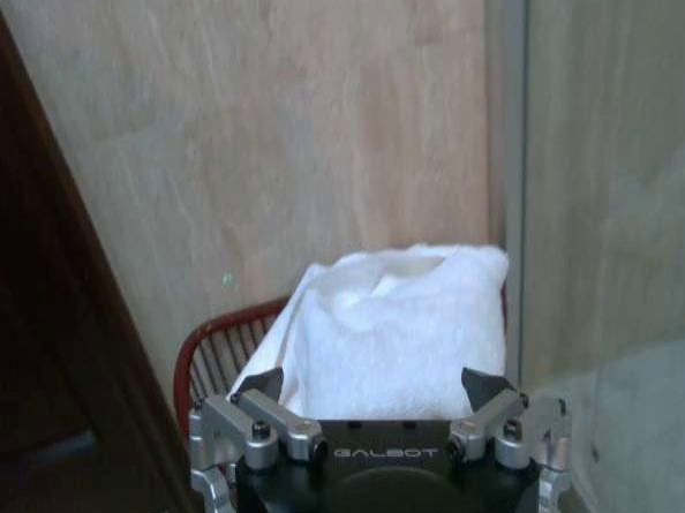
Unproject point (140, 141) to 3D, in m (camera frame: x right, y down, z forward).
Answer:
(-0.229, -0.098, 0.428)

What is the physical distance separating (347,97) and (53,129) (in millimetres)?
323

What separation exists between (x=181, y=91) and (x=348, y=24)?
19.4 cm

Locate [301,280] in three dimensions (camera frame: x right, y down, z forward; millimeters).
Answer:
(-51, 23, 470)

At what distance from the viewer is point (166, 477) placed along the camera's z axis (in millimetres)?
580

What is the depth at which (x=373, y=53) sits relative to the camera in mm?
431

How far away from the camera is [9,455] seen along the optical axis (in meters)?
0.675

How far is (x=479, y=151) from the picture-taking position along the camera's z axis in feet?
1.595

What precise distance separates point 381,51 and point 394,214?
156mm

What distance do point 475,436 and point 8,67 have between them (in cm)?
47.8

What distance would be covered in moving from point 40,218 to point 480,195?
530 millimetres

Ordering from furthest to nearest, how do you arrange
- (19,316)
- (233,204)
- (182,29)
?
(19,316), (233,204), (182,29)

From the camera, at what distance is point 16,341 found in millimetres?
601

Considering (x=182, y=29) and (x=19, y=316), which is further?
(x=19, y=316)

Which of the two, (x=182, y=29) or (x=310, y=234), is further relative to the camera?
(x=310, y=234)

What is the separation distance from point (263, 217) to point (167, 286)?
144mm

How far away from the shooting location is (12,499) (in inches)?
27.69

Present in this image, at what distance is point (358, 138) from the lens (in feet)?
1.511

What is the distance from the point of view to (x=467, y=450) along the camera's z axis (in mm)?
127

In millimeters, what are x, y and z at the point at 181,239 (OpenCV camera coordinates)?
(-202, -16, 473)

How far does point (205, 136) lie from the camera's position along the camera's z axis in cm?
43.6

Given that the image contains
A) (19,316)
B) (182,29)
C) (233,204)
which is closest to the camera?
(182,29)

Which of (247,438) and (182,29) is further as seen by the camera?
(182,29)
